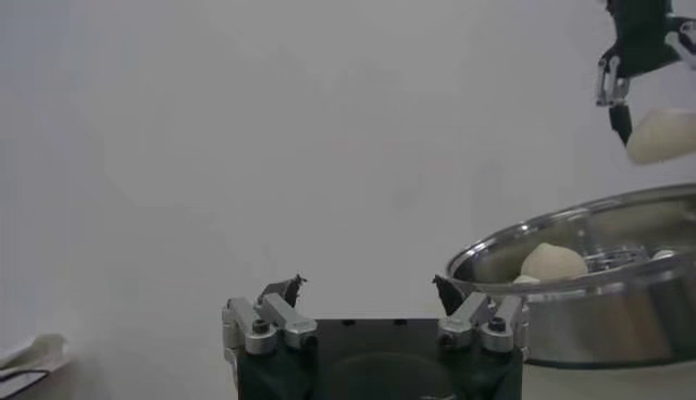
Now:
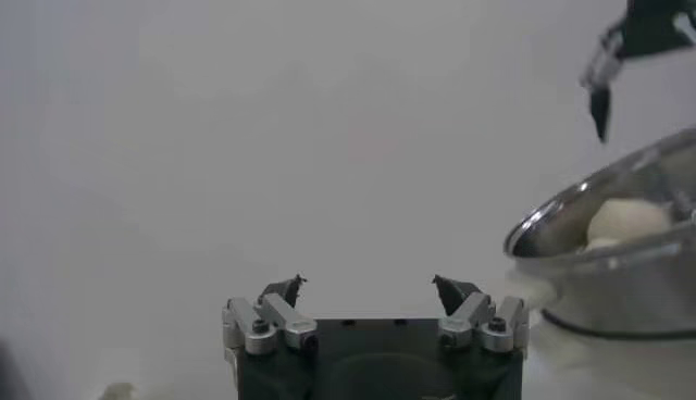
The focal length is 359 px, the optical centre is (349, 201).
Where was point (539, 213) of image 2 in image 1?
[483, 244]
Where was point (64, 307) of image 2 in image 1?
[5, 250]
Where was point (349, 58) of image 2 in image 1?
[343, 64]
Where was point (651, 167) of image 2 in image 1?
[581, 222]
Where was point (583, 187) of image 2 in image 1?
[524, 228]
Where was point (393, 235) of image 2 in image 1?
[351, 238]
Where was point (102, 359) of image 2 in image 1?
[37, 310]
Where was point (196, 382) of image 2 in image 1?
[133, 346]
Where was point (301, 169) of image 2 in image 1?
[277, 159]
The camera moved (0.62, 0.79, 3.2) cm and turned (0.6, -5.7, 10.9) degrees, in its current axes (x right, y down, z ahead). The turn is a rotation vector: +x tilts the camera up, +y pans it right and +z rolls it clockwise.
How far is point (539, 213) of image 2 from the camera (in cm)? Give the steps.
In image 1: (483, 244)
Lens distortion: small
With the camera's turn undone = (483, 244) rotated by (-0.6, 5.7, -10.9) degrees = (532, 219)
Shift in x = 532 - 539 = -7 px, too small to triangulate
Depth by eye ≈ 44.3 cm
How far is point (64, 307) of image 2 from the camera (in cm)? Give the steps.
In image 1: (5, 250)
Lens distortion: small
With the camera's turn undone = (5, 250) rotated by (-0.6, 5.7, -10.9) degrees = (81, 306)
Shift in x = 81 - 64 = 17 px
Pixels from centre = 81 - 349 = -268 px
Depth = (focal length · move right - pixels from centre · move ahead) / shift = (359 · 0.62 - (-268) · 3.2) / 17 = (222.58 - (-857.6)) / 17 = 1080.18 / 17 = 63.5 cm
